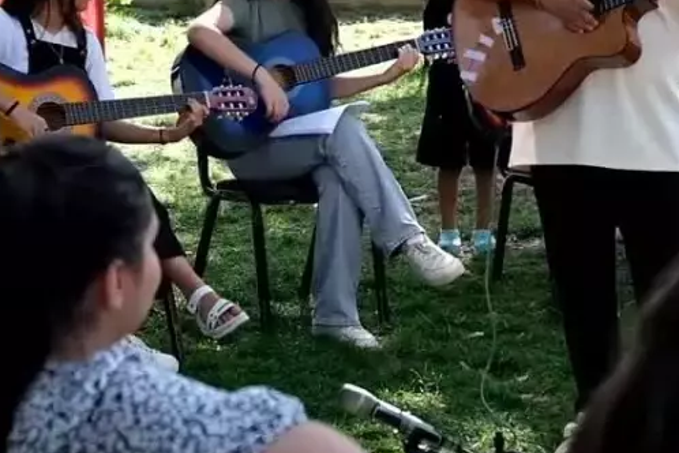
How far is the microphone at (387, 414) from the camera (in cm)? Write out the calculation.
Opposite edges: (340, 393), (444, 438)
True size across the view ≈ 15.6 cm
Size in the image = sqrt((444 - 340)^2 + (438 - 393)^2) = 113 px
Focal length ≈ 1830 px
Depth = focal length * true size / size in the image = 1830 * 15.6 / 113 = 252.6 cm
